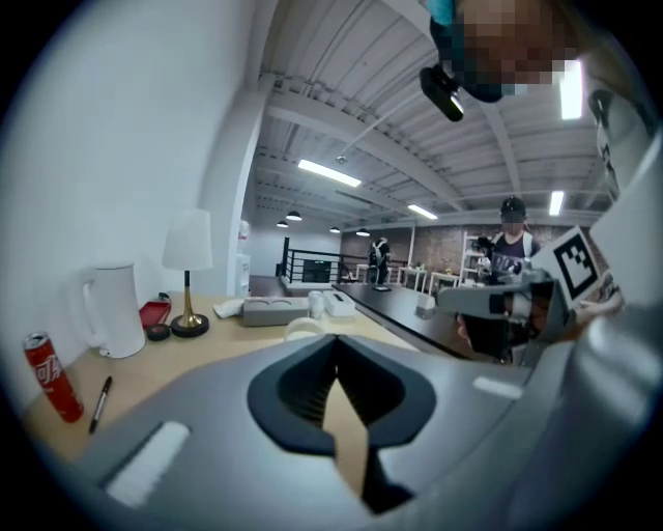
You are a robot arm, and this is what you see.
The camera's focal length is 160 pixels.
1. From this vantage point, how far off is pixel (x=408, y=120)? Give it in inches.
62.3 inches.
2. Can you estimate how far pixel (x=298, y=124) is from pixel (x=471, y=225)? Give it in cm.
476.4 centimetres.
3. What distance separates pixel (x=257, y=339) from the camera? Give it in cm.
42.8 centimetres.
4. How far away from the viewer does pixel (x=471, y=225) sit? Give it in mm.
3402 millimetres.
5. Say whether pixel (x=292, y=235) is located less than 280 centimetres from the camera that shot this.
Nope.
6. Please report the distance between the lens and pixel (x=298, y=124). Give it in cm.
196.3 centimetres.
